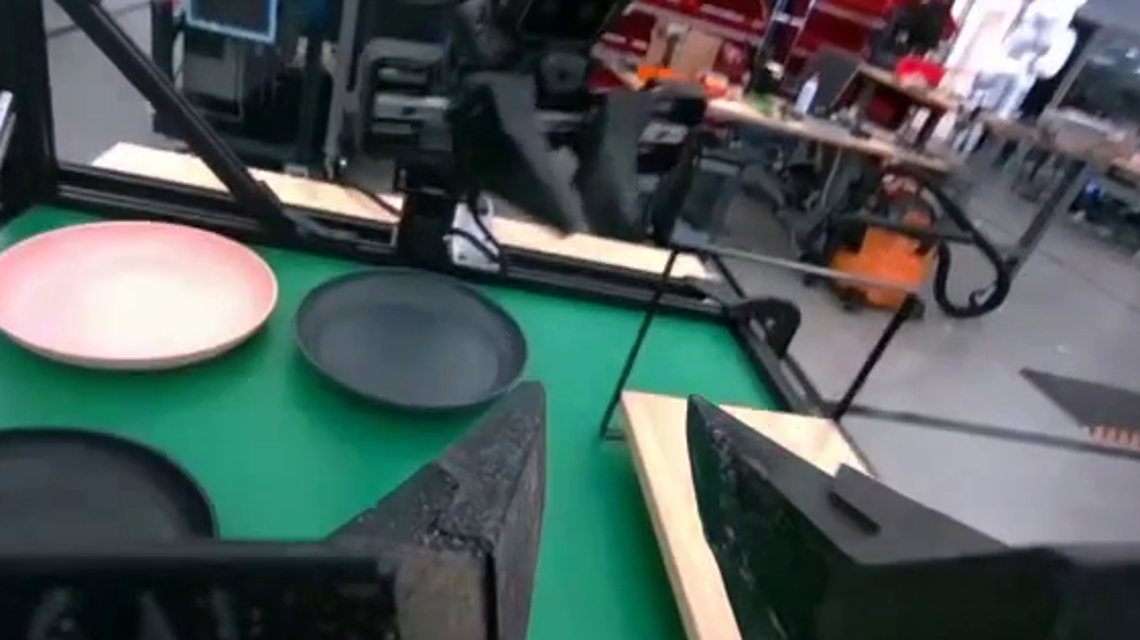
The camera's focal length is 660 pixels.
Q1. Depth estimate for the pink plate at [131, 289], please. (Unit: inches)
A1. approx. 20.2 inches

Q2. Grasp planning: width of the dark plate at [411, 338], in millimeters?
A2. approx. 188 millimeters

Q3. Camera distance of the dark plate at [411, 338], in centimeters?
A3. approx. 56.2 centimeters

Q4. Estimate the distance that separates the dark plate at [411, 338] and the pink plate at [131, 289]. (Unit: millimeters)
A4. approx. 221 millimeters

